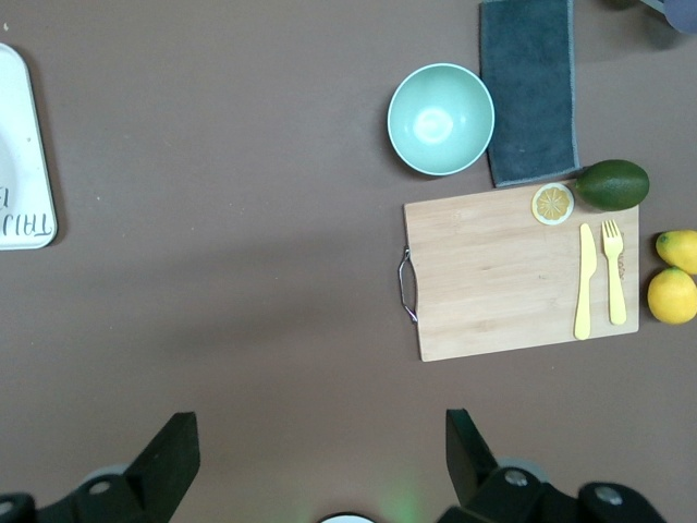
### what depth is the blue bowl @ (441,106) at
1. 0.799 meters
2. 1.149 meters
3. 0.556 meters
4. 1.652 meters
3

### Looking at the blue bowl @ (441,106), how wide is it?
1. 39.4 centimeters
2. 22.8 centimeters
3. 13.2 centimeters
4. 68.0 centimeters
3

